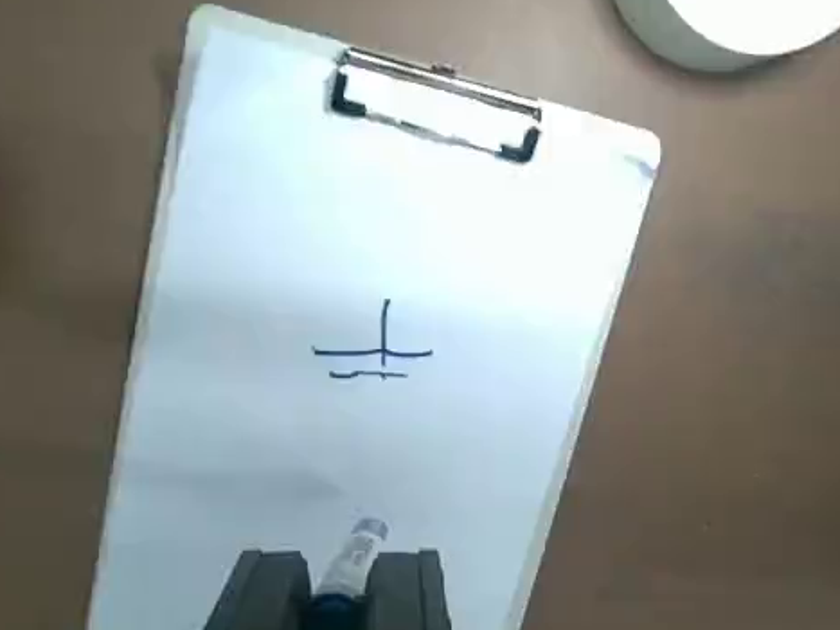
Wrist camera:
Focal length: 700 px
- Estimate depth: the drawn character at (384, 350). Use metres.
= 0.332
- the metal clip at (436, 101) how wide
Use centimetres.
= 2.7
